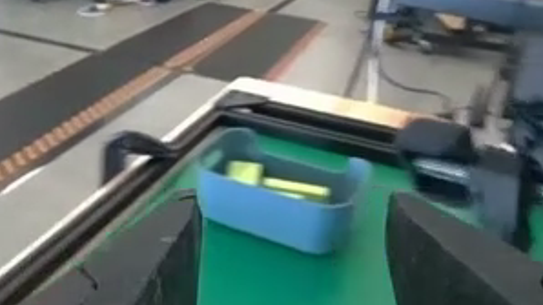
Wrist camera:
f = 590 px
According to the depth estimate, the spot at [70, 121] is 2.53 m from the camera.
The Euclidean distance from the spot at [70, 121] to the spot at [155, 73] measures 0.66 m.
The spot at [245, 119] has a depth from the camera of 0.74 m.
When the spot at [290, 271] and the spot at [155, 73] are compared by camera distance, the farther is the spot at [155, 73].
